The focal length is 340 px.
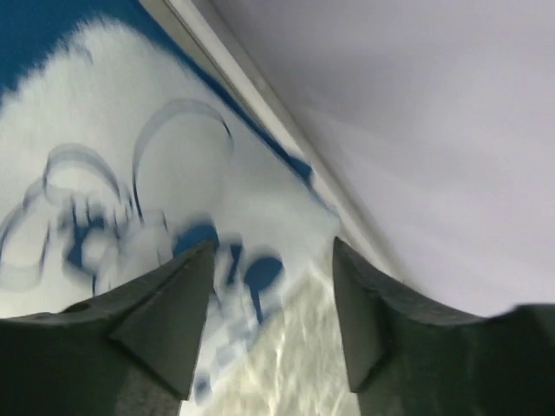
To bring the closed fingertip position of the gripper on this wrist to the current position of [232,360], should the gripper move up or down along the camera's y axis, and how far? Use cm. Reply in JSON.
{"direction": "down", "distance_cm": 7.5}

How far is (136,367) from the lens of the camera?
0.242ft

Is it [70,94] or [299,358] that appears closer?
[70,94]

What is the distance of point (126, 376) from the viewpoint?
0.069 m

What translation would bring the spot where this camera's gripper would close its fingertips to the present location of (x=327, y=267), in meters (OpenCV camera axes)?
(0.034, 0.023, 0.081)

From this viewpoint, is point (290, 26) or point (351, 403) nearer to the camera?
point (290, 26)

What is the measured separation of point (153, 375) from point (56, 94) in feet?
0.326

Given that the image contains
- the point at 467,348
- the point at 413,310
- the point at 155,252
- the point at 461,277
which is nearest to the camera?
the point at 467,348

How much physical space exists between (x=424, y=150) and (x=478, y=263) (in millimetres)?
97

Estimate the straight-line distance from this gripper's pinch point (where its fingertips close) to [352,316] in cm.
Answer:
5.4

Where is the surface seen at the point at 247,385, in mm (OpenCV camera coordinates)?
(-24, 118, 223)

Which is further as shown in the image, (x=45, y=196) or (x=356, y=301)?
(x=45, y=196)

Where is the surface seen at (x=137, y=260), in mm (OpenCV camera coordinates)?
(-61, 22, 140)

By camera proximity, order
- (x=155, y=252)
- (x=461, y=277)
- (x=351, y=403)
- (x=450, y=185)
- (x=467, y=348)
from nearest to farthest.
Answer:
(x=467, y=348)
(x=155, y=252)
(x=450, y=185)
(x=461, y=277)
(x=351, y=403)

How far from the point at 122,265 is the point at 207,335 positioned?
0.189 ft

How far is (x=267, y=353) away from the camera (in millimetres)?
224

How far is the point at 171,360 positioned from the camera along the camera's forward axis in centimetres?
9.5

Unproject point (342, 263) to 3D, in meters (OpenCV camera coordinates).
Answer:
(0.021, 0.020, 0.121)

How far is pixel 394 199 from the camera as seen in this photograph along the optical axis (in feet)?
0.700

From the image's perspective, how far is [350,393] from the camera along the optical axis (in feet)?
0.931

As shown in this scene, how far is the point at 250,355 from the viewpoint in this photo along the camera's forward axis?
0.217 m

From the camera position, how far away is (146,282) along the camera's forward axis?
9.6 centimetres

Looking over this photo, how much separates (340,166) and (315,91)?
2.30 inches

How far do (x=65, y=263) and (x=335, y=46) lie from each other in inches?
5.36

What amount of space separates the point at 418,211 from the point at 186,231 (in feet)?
0.446

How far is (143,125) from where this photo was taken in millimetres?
135

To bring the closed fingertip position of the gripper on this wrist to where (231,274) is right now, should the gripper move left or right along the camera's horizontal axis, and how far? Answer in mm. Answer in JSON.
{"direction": "left", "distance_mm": 21}
